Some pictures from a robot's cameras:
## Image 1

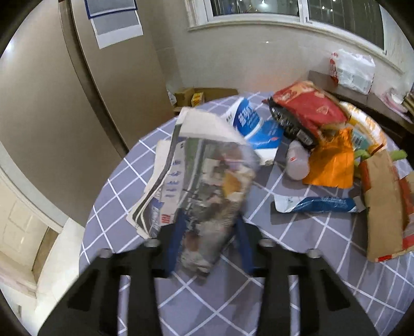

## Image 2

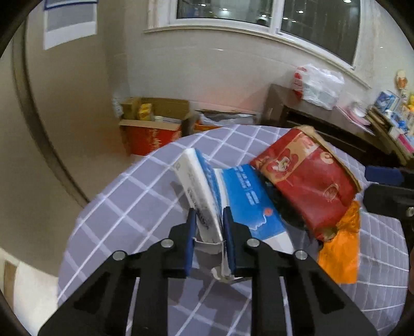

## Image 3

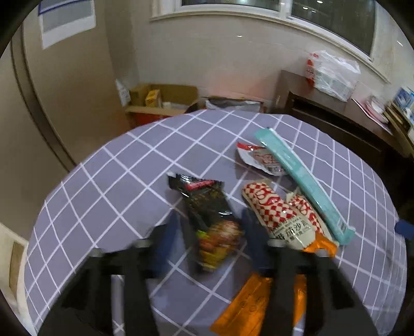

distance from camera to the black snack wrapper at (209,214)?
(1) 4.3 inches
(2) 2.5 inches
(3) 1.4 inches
1
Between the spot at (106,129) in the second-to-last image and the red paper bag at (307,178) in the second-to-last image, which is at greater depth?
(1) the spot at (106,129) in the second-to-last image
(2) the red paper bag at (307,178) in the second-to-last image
1
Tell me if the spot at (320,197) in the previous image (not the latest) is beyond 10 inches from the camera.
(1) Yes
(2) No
2
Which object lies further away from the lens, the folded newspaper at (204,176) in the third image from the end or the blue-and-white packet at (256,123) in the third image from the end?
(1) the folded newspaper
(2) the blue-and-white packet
2
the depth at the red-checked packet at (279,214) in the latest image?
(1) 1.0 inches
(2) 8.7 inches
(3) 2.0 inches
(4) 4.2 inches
4
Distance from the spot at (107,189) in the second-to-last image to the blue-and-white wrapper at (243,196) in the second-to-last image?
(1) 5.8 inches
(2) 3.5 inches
1
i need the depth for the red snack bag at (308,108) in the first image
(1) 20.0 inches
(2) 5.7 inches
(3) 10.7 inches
2
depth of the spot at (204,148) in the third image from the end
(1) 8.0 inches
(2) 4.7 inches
2
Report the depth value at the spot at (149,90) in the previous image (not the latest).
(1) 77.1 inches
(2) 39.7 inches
2
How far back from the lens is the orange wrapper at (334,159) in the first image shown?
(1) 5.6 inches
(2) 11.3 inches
1
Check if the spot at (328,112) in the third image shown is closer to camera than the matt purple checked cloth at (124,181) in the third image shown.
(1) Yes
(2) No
2
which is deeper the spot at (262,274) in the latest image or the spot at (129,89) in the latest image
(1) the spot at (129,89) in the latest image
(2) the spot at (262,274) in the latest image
1
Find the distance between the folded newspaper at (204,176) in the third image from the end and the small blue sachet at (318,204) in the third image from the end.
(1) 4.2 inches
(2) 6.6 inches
1
